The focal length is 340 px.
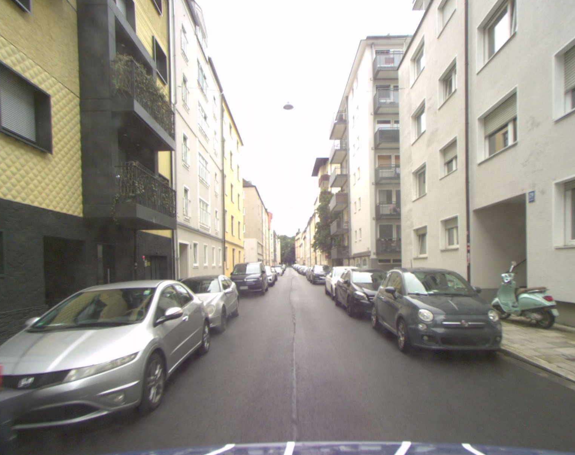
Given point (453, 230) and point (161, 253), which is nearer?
point (453, 230)

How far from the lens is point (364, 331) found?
329 inches

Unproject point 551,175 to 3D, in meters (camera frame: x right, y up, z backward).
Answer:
(5.92, 1.13, -7.81)

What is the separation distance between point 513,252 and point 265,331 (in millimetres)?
8508

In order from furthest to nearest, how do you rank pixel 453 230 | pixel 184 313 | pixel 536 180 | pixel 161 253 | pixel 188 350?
pixel 161 253
pixel 453 230
pixel 536 180
pixel 184 313
pixel 188 350

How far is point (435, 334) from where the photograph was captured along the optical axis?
17.0 ft

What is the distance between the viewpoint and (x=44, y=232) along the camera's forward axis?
7.97 metres

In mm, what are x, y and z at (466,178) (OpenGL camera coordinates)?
(6099, 1589, -11866)

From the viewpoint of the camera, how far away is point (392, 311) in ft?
21.0

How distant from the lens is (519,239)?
11.0m

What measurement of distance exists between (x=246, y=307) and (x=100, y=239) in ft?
20.6

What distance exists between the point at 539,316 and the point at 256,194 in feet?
172

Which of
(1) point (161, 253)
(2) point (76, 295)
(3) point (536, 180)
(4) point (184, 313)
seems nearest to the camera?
(4) point (184, 313)

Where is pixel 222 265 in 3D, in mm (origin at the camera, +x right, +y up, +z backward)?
(-5324, -3274, -28064)

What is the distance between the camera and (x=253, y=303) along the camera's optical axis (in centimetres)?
1538

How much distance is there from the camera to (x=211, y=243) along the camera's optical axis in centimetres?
2442

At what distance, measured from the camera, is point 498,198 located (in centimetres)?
986

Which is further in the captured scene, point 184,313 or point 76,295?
point 76,295

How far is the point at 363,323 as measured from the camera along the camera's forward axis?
31.0 ft

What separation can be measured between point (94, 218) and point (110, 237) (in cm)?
164

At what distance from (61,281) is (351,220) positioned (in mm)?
29225

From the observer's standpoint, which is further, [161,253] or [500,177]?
[161,253]

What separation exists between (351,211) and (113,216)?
28622mm
